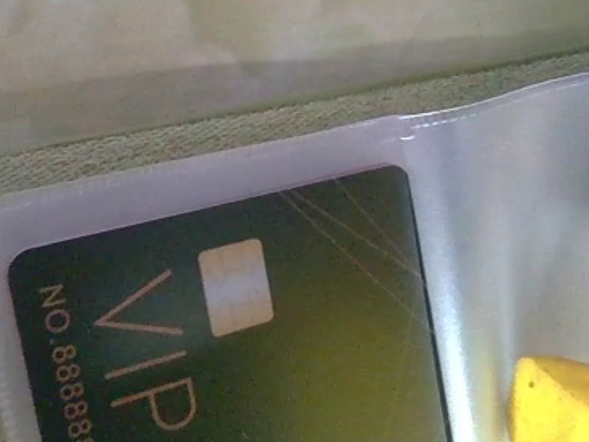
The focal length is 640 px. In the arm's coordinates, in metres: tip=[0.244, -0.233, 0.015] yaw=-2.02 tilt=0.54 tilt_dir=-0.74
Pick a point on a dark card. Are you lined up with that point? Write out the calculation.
Dark card: pixel (230, 360)
Where the gripper would land: (246, 348)
Gap right in the image ≈ -0.005 m
Gap up in the image ≈ 0.003 m
Image right, in the arm's axes = (cos(yaw), sin(yaw)) = (cos(-2.02), sin(-2.02)) = (-0.434, -0.901)
Image up, in the arm's axes = (-sin(yaw), cos(yaw)) = (0.901, -0.434)
Move = gap right × image right + gap up × image up = -0.005 × (-0.434, -0.901) + 0.003 × (0.901, -0.434) = (0.005, 0.003) m
New position = tip + move = (0.244, -0.233) + (0.005, 0.003) = (0.249, -0.230) m
Length of the move = √(0.005² + 0.003²) = 0.006 m
Lined up (within 0.02 m)? 0.006 < 0.02, so yes
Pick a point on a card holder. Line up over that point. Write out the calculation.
Card holder: pixel (500, 182)
Where the gripper would land: (246, 348)
Gap right in the image ≈ 0.036 m
Gap up in the image ≈ 0.025 m
Image right, in the arm's axes = (cos(yaw), sin(yaw)) = (cos(-2.02), sin(-2.02)) = (-0.434, -0.901)
Image up, in the arm's axes = (-sin(yaw), cos(yaw)) = (0.901, -0.434)
Move = gap right × image right + gap up × image up = 0.036 × (-0.434, -0.901) + 0.025 × (0.901, -0.434) = (0.007, -0.043) m
New position = tip + move = (0.244, -0.233) + (0.007, -0.043) = (0.251, -0.276) m
Length of the move = √(0.007² + (-0.043)²) = 0.044 m
Already lined up (within 0.02 m)? 0.044 ≥ 0.02, so no
